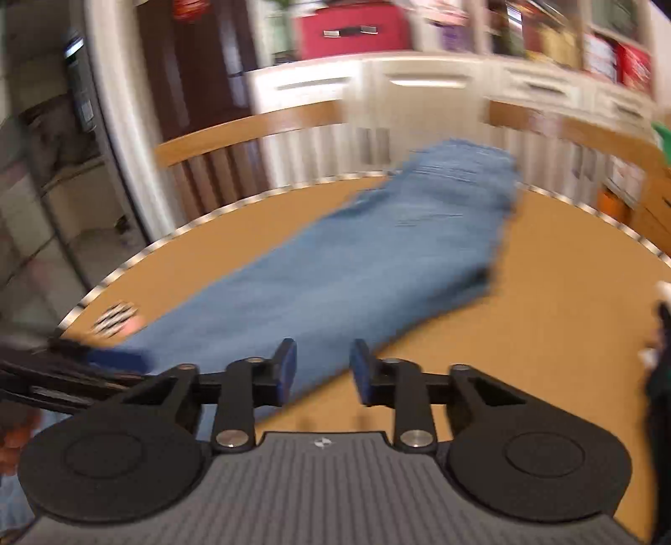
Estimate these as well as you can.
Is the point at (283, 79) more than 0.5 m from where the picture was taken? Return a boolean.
True

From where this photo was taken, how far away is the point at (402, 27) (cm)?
That's 82.0 cm.

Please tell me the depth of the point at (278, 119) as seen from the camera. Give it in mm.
Estimated at 637 mm.

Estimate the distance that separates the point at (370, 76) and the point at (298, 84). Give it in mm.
About 268 mm.

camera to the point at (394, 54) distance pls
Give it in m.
Roughly 0.861 m.

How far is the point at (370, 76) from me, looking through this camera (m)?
That's 0.927 m.

